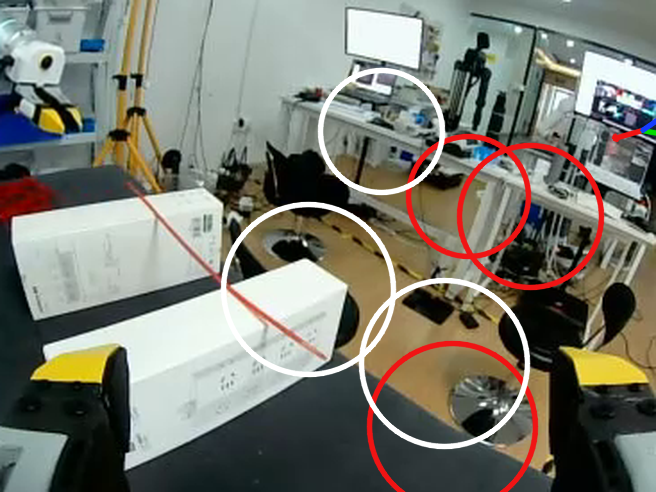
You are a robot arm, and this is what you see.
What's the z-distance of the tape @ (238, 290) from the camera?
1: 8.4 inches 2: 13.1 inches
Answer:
2
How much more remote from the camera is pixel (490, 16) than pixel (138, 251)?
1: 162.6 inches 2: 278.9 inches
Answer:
1
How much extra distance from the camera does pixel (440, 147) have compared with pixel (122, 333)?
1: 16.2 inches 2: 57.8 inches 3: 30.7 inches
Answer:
2
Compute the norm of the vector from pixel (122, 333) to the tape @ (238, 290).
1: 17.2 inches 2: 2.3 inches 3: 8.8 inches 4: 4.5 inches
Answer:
4
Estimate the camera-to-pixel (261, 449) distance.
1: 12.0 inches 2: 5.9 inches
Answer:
1
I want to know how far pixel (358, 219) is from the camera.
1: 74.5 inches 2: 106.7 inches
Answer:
2
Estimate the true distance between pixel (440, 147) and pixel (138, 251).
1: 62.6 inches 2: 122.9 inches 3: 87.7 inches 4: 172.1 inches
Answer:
1
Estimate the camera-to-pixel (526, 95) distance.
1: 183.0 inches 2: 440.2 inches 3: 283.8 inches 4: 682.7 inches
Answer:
1
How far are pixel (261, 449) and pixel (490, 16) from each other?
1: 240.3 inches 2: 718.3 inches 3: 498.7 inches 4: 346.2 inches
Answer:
1
